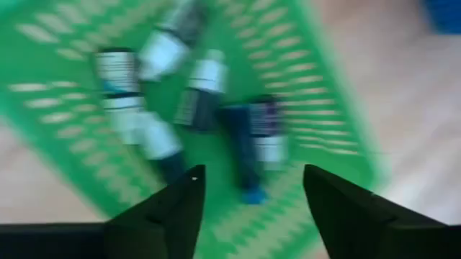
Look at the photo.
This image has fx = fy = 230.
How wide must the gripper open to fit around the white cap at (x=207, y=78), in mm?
18 millimetres
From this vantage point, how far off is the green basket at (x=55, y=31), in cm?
11.9 centimetres
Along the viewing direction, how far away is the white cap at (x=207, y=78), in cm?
14.0 centimetres
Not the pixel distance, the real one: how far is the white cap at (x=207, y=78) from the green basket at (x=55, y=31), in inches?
3.2 inches
